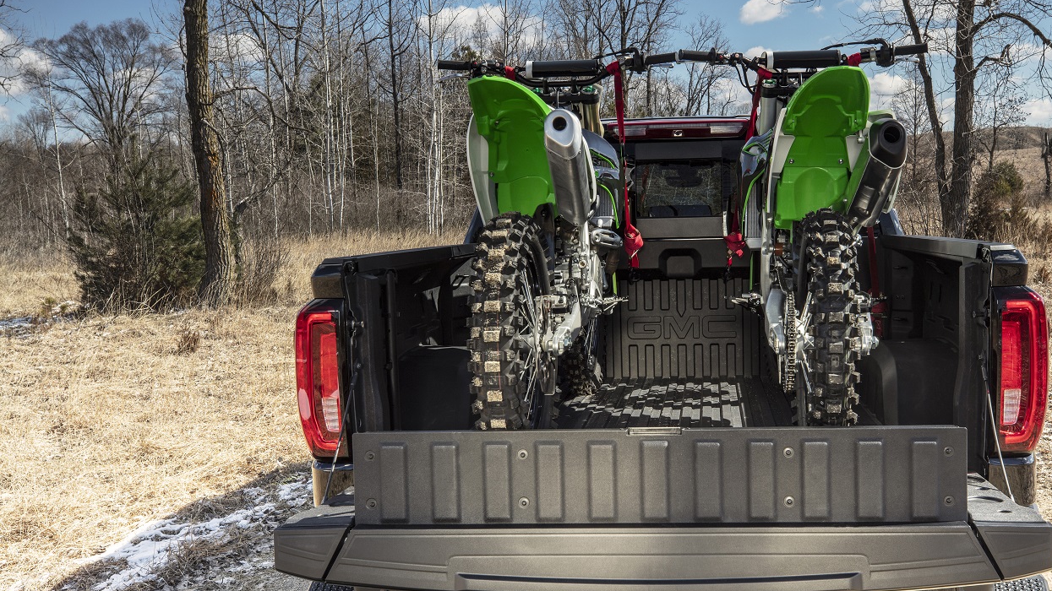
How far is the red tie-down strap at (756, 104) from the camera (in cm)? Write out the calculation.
Edge pixels: (763, 68), (751, 137)
Physical span ≈ 33.6 cm
Span in pixels = √((763 − 751)² + (137 − 68)²) = 70 px
Focal length ≈ 790 px
Distance from the camera = focal length × physical span / span in pixels = 790 × 33.6 / 70 = 379.2 cm
